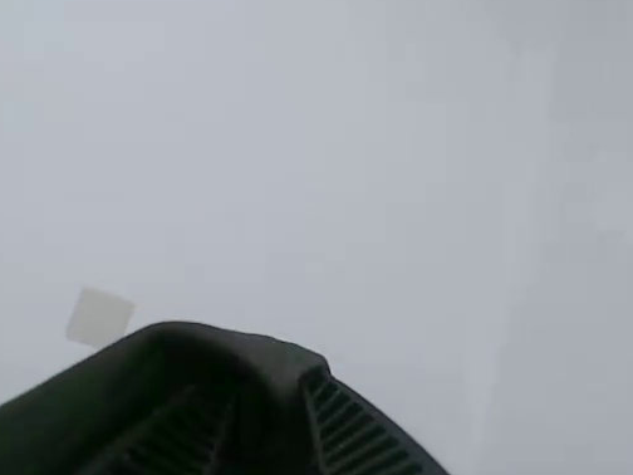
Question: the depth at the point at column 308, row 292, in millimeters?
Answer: 677

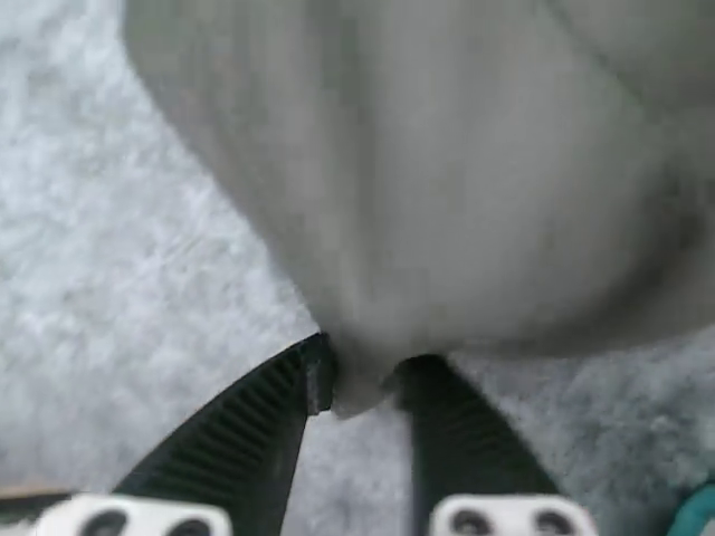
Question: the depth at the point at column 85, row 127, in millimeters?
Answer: 104

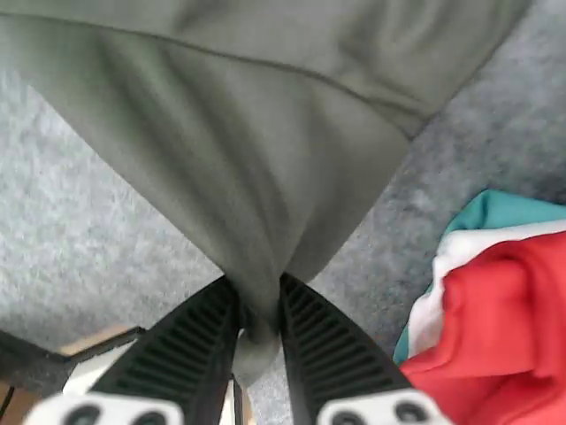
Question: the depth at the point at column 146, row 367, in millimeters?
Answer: 84

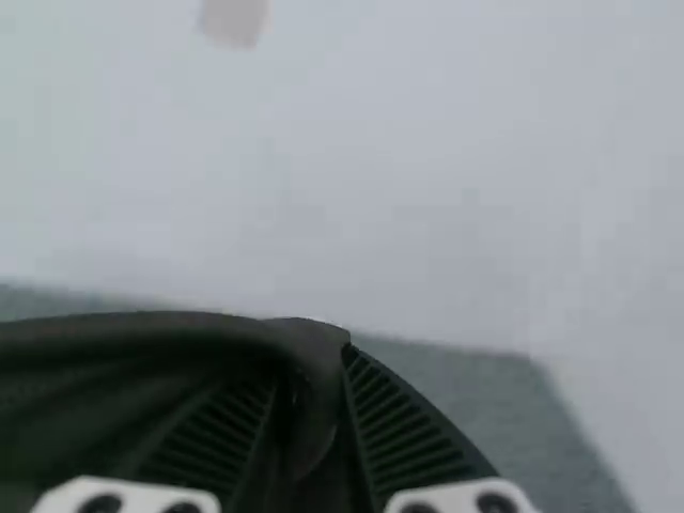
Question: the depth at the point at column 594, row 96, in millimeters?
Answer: 584

